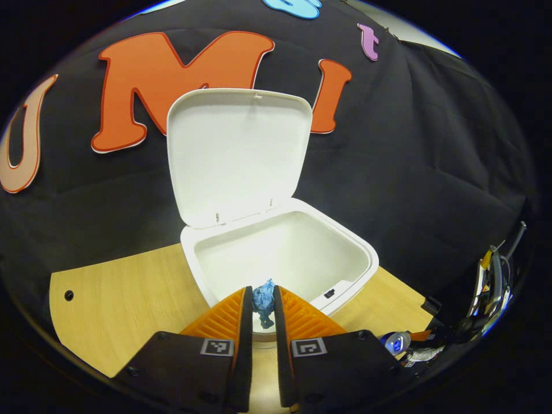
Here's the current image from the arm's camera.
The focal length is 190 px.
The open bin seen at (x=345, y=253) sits 0.248 metres from the camera.
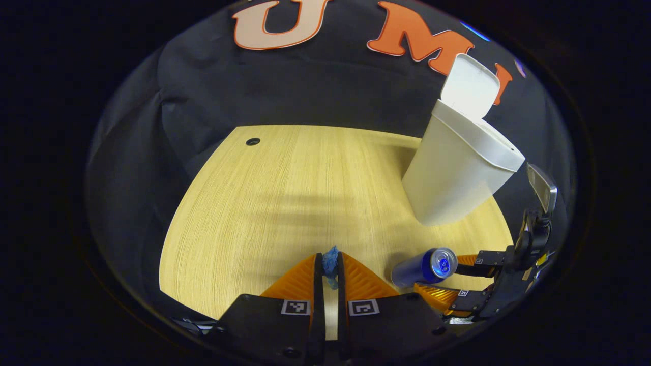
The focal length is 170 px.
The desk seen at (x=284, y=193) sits 0.336 metres from the camera.
